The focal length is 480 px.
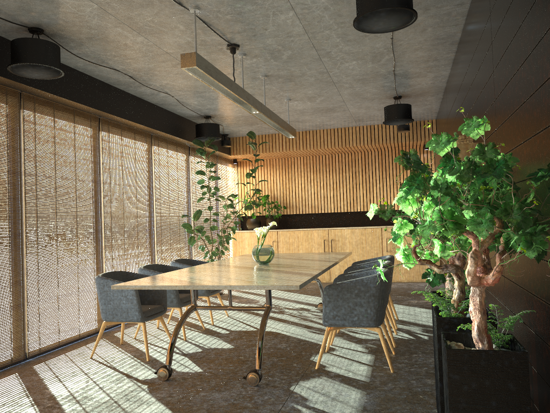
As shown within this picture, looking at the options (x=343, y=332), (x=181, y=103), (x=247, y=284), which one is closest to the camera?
(x=247, y=284)

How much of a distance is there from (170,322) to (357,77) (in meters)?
4.58

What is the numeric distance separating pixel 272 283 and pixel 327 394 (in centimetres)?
104

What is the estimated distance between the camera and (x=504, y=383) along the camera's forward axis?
2.02m

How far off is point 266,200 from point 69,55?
22.2 ft

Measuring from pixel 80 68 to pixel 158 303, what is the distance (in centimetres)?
311

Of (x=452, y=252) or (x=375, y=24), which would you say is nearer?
(x=452, y=252)

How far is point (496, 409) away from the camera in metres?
2.02

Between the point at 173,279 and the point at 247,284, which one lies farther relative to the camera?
the point at 173,279

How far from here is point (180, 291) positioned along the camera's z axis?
22.0 ft

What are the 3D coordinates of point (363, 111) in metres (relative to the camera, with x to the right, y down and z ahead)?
(1.68, -1.81, 9.02)

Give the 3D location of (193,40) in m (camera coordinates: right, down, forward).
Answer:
(-0.90, -1.83, 5.25)

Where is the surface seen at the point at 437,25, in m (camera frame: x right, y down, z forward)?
(1.74, -1.93, 5.09)

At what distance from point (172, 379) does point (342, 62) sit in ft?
14.1

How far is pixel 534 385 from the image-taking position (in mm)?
2792

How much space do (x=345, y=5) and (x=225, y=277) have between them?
2883 mm

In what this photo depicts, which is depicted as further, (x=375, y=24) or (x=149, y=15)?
(x=149, y=15)

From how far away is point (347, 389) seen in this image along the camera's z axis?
412cm

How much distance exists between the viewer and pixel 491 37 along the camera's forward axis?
3604 mm

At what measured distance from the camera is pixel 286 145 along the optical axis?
429 inches

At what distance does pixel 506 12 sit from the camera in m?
3.08

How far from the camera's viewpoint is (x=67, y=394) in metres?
4.24

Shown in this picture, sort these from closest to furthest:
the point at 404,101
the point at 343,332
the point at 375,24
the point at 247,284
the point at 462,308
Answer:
1. the point at 462,308
2. the point at 375,24
3. the point at 247,284
4. the point at 343,332
5. the point at 404,101
